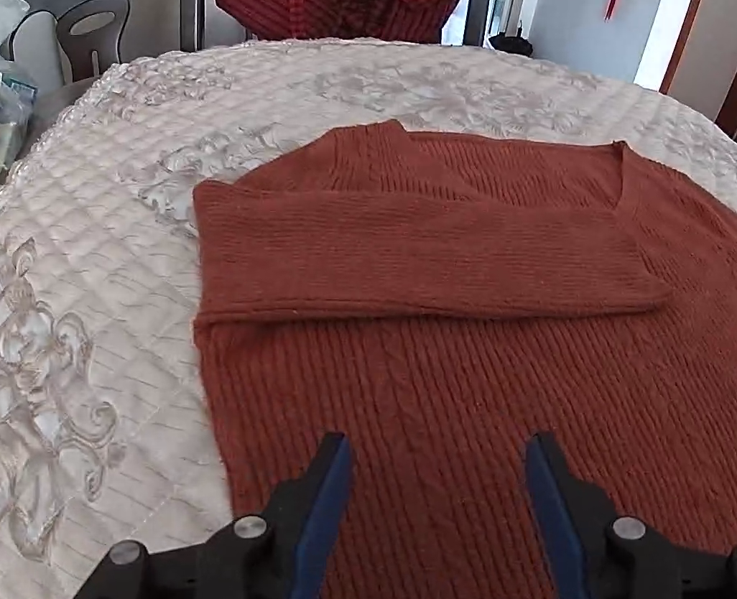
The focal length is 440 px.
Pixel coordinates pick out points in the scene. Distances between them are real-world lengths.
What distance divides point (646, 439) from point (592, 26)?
289.6 cm

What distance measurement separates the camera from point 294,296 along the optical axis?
0.170 meters

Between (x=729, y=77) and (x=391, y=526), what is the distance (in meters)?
3.229

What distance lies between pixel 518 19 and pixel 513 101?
132.81 inches

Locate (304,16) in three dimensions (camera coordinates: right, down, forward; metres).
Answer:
(-0.125, -0.480, 0.641)

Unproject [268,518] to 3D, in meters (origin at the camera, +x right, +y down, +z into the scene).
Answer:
(-0.021, 0.042, 0.079)

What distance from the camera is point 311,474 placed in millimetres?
93

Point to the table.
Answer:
(47, 336)

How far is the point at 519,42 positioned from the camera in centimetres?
289.7

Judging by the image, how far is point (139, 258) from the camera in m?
0.206

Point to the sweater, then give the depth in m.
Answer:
[515,350], 0.162 m

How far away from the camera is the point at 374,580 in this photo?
0.106 m

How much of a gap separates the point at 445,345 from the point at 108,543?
0.143 metres

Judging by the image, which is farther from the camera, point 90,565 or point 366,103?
point 366,103

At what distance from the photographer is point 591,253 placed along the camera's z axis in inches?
8.21

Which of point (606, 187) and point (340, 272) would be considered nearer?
point (340, 272)

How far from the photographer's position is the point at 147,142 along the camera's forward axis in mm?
297

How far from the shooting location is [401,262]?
19.3cm

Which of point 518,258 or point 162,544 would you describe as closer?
point 162,544
